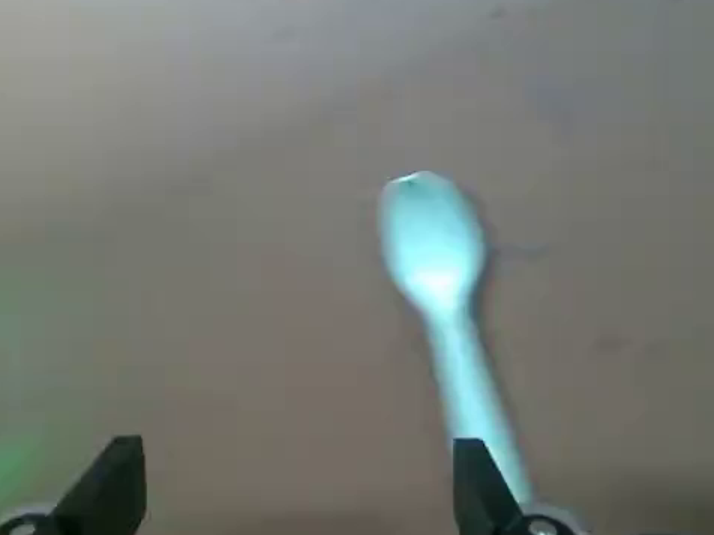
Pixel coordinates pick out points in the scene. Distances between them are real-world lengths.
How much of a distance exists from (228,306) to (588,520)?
170mm

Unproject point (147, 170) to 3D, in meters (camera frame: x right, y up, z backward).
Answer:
(-0.096, 0.045, -0.260)

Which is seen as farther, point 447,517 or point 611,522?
point 447,517

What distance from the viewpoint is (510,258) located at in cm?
21.0

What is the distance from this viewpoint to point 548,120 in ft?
0.63

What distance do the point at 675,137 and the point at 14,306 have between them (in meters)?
0.33

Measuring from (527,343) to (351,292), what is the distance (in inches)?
2.76

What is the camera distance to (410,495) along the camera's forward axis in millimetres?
253

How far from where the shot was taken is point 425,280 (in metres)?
0.22

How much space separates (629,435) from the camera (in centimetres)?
21.1

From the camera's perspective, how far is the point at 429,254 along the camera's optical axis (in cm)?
22.0

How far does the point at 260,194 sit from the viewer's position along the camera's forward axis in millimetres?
241

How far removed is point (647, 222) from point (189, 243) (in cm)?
18.4

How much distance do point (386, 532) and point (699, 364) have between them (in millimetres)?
148

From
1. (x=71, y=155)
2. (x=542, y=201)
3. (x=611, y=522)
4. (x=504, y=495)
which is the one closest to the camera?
(x=504, y=495)

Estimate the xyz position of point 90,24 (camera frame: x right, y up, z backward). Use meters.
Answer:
(-0.119, 0.109, -0.250)

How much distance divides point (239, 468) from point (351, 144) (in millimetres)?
170

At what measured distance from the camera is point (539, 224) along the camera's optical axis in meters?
0.20

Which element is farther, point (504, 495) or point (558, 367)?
point (558, 367)

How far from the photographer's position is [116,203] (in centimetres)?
27.2

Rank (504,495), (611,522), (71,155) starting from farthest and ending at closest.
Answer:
1. (71,155)
2. (611,522)
3. (504,495)

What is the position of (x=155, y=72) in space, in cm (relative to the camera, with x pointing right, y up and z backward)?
(-8.7, 8.5, -24.5)

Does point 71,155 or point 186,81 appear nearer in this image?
point 186,81
